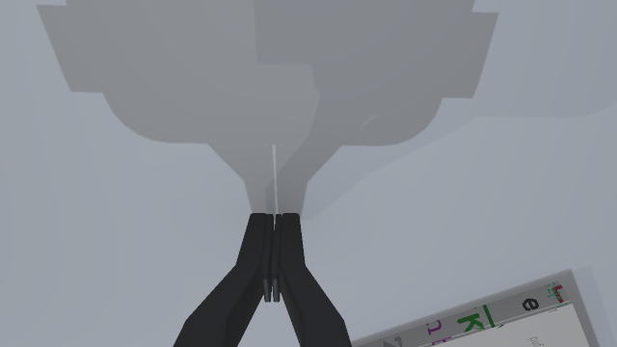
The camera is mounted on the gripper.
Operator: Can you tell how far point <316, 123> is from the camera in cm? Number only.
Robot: 11.4
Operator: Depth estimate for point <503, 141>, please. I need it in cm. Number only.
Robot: 11.7
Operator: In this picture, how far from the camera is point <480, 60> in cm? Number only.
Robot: 10.2
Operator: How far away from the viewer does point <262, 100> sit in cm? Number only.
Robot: 10.9
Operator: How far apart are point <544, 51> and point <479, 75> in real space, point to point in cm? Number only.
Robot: 1.6
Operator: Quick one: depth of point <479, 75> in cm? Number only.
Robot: 10.5
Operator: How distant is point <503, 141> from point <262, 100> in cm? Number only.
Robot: 7.3
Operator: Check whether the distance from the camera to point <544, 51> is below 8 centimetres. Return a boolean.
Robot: False
